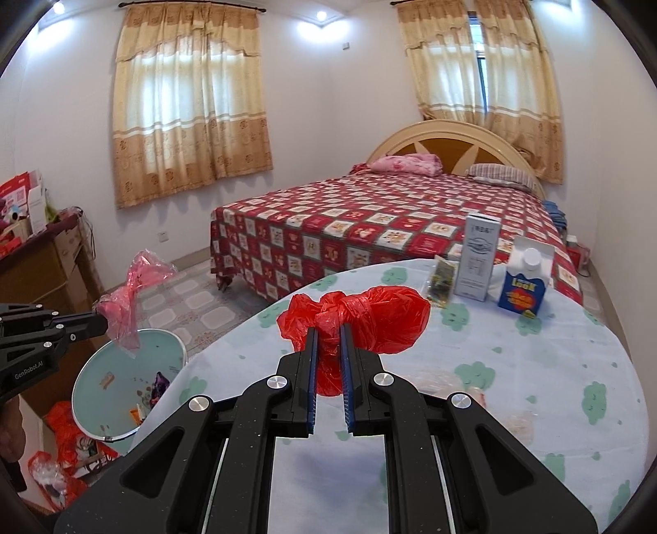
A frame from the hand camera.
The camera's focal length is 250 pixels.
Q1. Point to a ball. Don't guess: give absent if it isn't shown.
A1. absent

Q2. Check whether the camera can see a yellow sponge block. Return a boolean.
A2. False

Q3. What distance separates the point at (x=227, y=93) from the camera, in metres?
A3. 1.77 m

Q4. Checking: how far is the point at (x=200, y=179) from the point at (x=344, y=273), in metres?
A4. 1.95 m

Q5. camera to the red checked cover at (x=369, y=230) distance pls
Measure in metres. Don't guess: give absent if it isn't shown.
A5. 0.70 m

Q6. From where this photo was taken, how far away is the tall white carton box at (x=480, y=258), in metres? Don't guess: give absent if it isn't shown.
A6. 0.33 m

Q7. Find a small dark packet and give the pixel. Don't guess: give absent if it isn't shown.
A7. (x=441, y=279)

